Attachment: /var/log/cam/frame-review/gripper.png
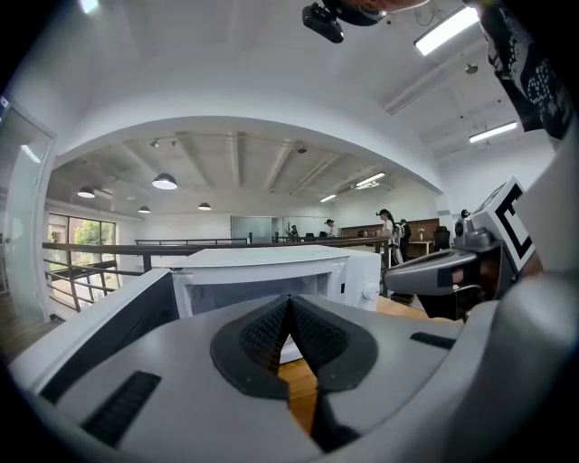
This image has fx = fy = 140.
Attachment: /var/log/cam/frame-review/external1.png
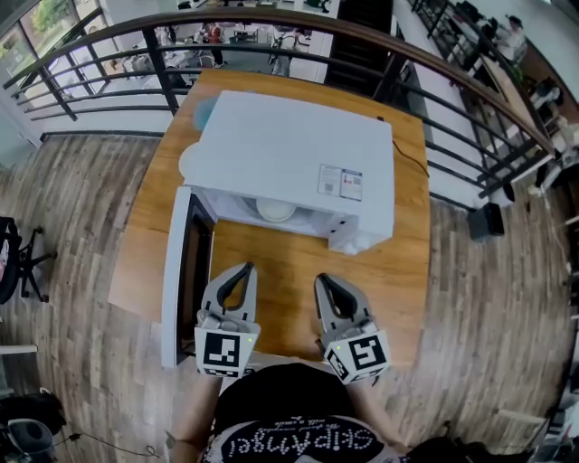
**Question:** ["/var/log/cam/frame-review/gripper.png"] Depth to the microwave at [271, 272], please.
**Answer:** I'd say 0.8 feet.

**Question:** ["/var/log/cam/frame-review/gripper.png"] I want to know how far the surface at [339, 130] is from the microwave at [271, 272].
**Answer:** 5.8 feet

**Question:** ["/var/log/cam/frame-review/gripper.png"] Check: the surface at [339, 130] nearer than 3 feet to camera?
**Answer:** No.

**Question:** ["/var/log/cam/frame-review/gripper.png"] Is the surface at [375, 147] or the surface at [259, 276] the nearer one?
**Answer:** The surface at [259, 276] is nearer.

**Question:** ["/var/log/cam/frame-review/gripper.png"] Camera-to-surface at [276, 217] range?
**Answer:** Roughly 16.9 feet.

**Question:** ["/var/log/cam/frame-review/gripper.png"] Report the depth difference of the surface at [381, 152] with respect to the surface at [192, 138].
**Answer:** About -3.0 feet.

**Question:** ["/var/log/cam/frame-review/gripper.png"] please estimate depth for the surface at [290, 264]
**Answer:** It's about 0.8 feet away.

